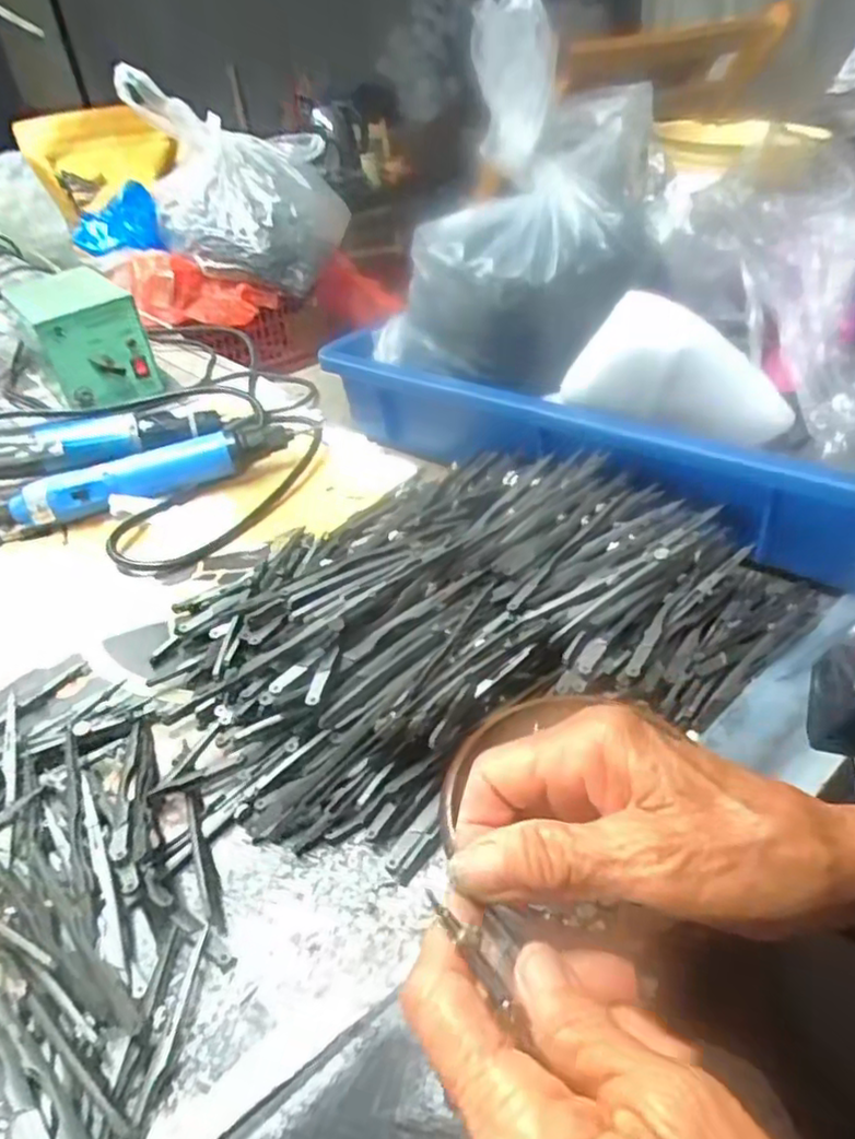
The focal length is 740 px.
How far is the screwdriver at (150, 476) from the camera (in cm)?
57.4
